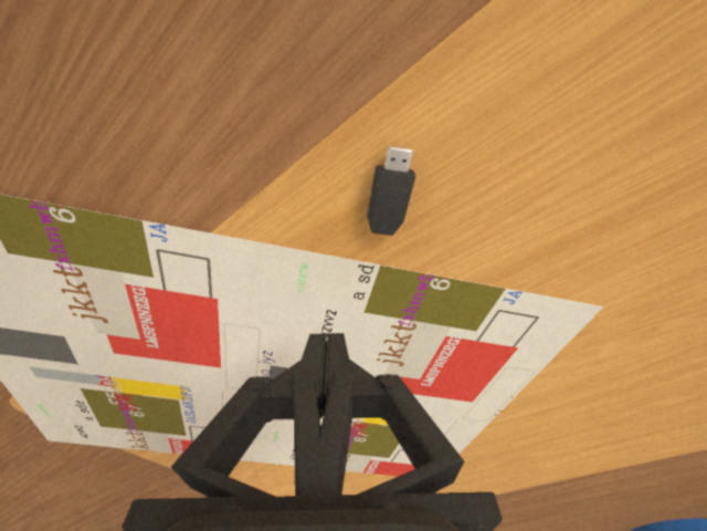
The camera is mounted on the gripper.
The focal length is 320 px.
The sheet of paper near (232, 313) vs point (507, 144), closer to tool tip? the sheet of paper near (232, 313)
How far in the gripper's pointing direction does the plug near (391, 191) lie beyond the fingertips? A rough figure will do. Around 2 cm forward.
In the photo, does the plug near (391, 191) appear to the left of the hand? no
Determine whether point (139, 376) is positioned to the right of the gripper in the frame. no
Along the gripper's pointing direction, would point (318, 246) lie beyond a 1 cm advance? yes
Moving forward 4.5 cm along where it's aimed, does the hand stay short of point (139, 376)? no
